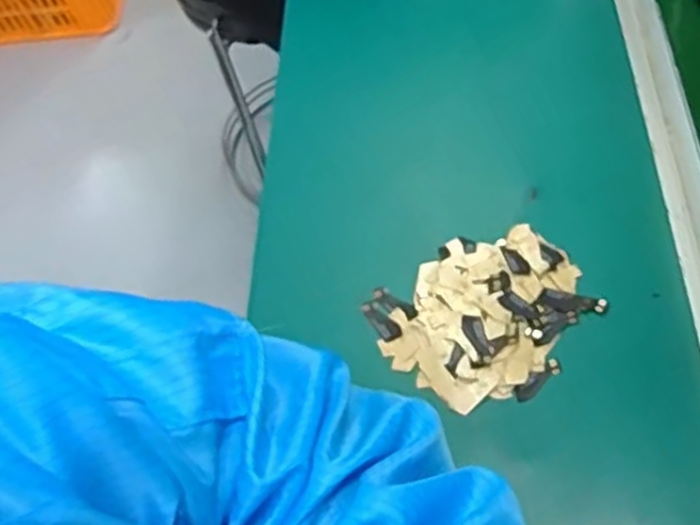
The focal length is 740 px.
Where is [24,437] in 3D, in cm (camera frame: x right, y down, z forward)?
(-9.7, 5.3, 26.0)

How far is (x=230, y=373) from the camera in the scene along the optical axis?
1.174 feet

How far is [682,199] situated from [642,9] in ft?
0.679

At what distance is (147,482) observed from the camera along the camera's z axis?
292 millimetres

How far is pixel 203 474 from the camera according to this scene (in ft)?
1.029

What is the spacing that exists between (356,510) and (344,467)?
26 mm

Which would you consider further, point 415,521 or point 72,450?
point 415,521

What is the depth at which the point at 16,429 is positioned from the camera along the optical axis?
0.850ft

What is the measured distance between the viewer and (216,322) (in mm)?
356

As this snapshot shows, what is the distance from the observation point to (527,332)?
48.0 centimetres

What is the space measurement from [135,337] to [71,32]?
5.330ft

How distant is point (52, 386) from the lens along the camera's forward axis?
0.267 m

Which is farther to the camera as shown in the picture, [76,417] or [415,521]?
[415,521]

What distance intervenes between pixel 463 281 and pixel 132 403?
0.874ft

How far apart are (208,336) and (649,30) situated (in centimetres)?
46.5

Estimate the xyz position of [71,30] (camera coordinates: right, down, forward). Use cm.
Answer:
(-60.2, -52.1, 177.0)

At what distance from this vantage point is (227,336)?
359mm

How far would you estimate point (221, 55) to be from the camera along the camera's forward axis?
46.05 inches

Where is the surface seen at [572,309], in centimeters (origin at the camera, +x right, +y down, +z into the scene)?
(15.0, 3.2, 48.5)

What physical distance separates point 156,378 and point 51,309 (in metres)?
0.050
